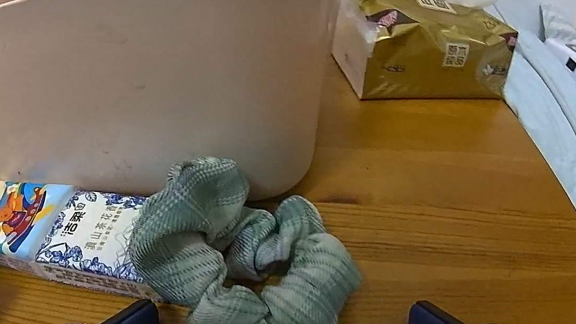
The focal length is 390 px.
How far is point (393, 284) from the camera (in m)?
0.170
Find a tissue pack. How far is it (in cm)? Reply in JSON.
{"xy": [396, 43], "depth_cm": 24.7}
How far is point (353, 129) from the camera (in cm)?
25.4
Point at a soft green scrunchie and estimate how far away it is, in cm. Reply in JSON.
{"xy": [197, 219], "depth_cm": 12.8}
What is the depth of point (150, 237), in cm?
11.8
